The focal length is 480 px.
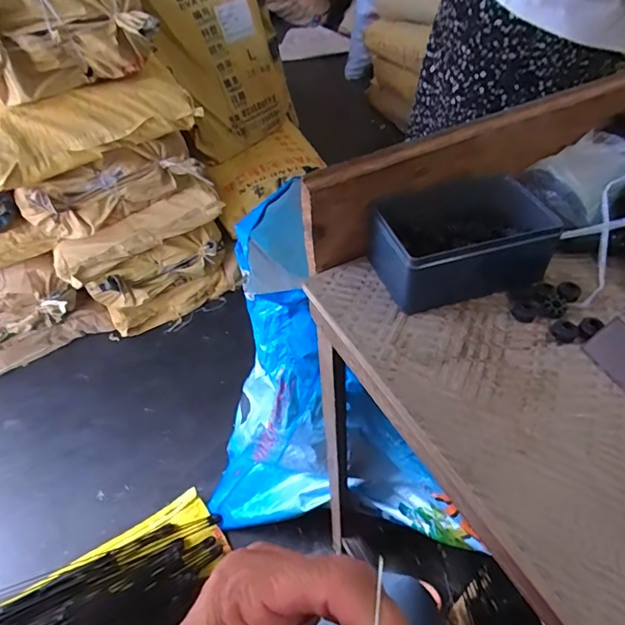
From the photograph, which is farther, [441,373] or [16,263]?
[16,263]

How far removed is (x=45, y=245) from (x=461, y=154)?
1135mm

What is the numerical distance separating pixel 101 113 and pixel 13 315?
598 mm

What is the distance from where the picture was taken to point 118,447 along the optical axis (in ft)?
4.037

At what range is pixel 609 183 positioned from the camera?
484 millimetres

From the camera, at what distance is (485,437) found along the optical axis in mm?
345

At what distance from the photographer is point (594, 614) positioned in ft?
0.876

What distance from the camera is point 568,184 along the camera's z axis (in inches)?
19.01

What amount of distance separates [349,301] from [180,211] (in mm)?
993

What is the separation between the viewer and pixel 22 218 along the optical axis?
46.60 inches

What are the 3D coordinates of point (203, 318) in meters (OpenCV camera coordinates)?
(-0.353, 0.021, 1.555)

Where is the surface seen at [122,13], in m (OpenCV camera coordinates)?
(-0.385, -0.606, 0.978)

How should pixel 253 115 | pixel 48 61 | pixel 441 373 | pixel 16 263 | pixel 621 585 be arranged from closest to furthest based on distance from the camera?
pixel 621 585
pixel 441 373
pixel 48 61
pixel 16 263
pixel 253 115

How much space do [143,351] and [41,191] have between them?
54.1cm

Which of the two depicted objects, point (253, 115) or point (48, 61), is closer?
point (48, 61)

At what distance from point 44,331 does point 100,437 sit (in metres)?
0.372

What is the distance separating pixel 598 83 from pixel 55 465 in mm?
1330

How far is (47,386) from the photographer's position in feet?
4.491

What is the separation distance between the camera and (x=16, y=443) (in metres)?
1.249

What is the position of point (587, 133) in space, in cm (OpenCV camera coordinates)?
(30.3, -19.7, 53.1)

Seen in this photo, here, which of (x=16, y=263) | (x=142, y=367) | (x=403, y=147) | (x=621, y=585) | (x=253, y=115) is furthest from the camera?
(x=253, y=115)

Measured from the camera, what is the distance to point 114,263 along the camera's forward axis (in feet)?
4.289

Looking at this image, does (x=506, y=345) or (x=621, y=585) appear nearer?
(x=621, y=585)
